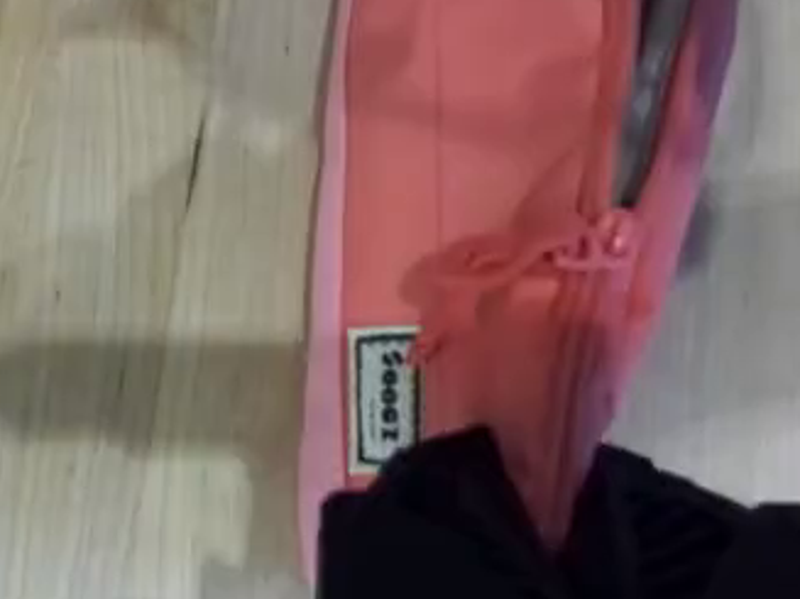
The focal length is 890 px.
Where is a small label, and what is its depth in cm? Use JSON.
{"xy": [377, 404], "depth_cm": 20.2}
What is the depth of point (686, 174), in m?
0.183
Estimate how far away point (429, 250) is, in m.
0.200
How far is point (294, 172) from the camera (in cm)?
27.1
